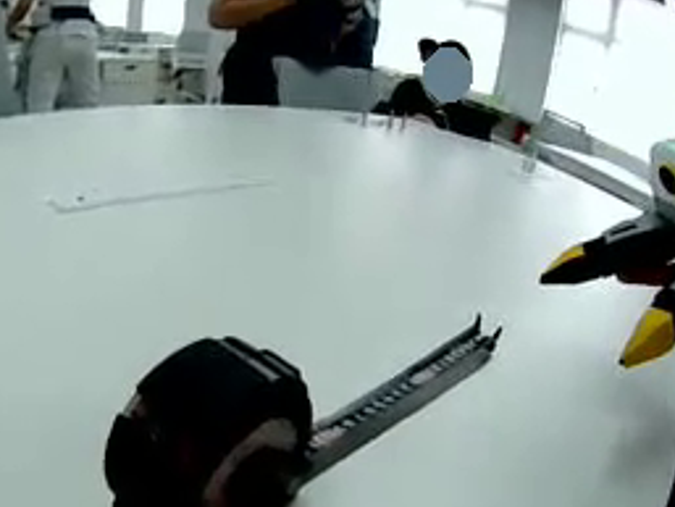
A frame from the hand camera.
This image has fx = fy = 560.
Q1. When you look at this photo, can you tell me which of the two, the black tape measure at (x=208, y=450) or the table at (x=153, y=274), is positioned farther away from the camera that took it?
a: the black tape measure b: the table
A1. b

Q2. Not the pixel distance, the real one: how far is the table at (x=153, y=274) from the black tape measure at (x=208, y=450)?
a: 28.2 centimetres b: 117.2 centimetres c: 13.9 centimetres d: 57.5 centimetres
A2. a

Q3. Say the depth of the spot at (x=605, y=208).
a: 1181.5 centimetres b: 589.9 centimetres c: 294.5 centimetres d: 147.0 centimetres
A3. d

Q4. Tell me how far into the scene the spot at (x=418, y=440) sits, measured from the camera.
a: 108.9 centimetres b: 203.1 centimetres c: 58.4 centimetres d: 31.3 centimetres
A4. d

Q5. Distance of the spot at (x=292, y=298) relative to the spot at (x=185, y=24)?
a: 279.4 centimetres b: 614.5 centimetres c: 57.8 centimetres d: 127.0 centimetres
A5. b

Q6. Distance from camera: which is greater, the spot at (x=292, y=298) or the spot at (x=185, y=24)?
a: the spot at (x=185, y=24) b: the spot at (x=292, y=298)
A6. a

